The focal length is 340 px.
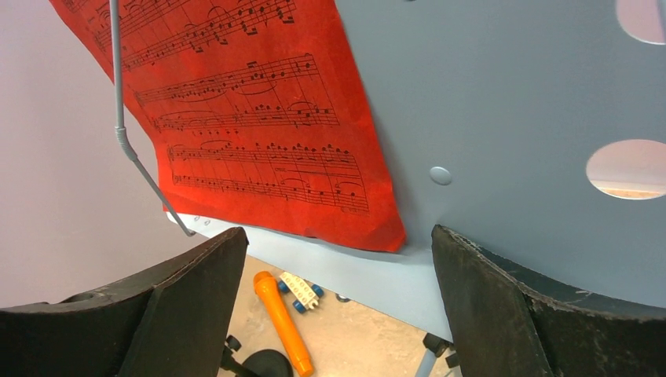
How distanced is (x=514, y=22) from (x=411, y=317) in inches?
4.62

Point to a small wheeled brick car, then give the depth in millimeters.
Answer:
(300, 292), 673 millimeters

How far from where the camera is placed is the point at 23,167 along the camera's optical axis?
1.662ft

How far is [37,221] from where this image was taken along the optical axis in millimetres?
526

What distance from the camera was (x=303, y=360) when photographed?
0.586 metres

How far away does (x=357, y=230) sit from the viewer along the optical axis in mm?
158

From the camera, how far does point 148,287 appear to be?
0.081m

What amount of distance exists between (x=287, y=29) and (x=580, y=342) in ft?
0.379

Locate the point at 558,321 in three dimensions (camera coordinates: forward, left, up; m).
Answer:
(0.063, -0.041, -0.024)

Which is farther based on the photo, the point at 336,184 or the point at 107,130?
the point at 107,130

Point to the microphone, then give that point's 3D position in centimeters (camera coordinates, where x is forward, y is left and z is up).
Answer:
[283, 322], at (64.2, 10.6, -24.3)

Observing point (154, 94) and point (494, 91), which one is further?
point (154, 94)

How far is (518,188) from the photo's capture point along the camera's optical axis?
10.1cm

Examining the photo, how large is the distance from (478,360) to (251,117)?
0.132 meters

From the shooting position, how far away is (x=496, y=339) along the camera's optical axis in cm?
8.7

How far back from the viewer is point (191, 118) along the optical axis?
197mm

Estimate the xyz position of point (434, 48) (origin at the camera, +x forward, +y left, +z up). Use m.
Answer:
(0.091, -0.025, 0.039)

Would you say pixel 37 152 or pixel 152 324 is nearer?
pixel 152 324

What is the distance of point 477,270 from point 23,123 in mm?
662
